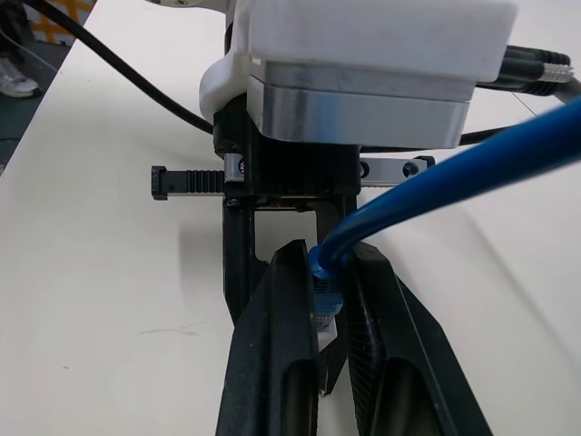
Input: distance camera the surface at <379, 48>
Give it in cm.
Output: 6.0 cm
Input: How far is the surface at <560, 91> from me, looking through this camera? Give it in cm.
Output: 8.7 cm
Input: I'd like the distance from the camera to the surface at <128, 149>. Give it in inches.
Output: 8.3 in
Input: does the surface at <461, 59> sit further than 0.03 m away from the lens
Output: yes
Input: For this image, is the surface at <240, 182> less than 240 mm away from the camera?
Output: yes
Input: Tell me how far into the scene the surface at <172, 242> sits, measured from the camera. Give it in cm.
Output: 17.8 cm
